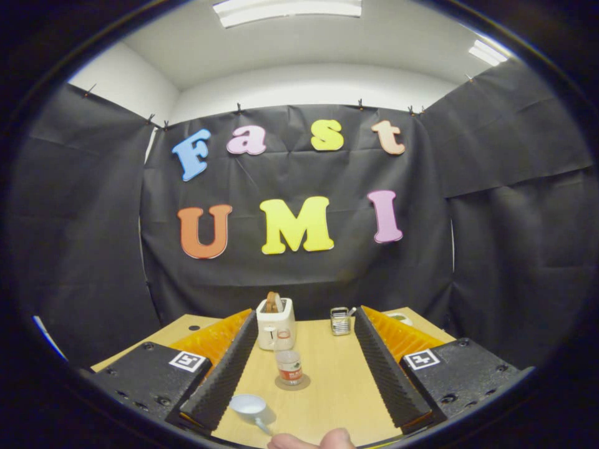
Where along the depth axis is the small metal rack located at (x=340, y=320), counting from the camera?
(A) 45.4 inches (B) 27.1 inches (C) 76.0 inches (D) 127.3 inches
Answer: (B) 27.1 inches
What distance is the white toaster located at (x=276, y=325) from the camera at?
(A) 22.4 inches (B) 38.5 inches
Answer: (A) 22.4 inches
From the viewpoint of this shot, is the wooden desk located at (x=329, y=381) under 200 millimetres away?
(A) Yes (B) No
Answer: (B) No
